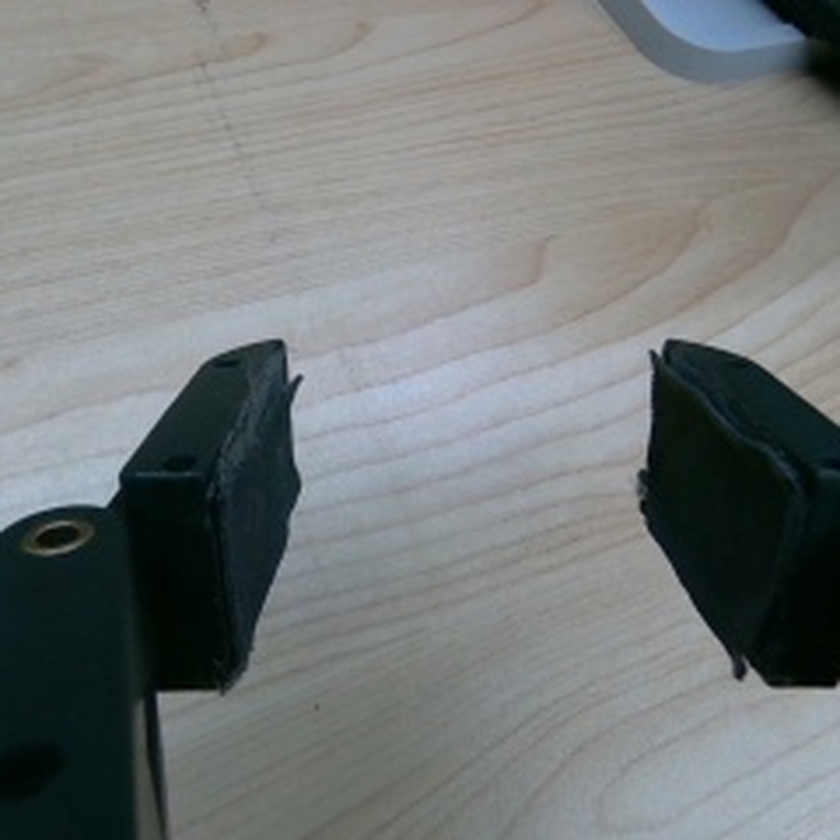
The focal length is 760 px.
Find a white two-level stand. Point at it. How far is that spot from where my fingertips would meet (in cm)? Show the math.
Where the fingertips would meet: at (457, 387), depth: about 10.8 cm
White two-level stand: at (715, 40), depth: about 24.8 cm
Ahead = object depth - fingertip depth = 24.8 - 10.8 = 14.0 cm
Right of the fingertips: about 9.1 cm
Down from the fingertips: about -12.1 cm
Straight-line distance = sqrt(ahead^2 + right^2 + down^2) = sqrt(14.0^2 + 9.1^2 + (-12.1)^2) = 20.6 cm
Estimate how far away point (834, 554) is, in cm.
7.7
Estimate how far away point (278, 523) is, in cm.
9.9
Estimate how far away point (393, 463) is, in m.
0.168
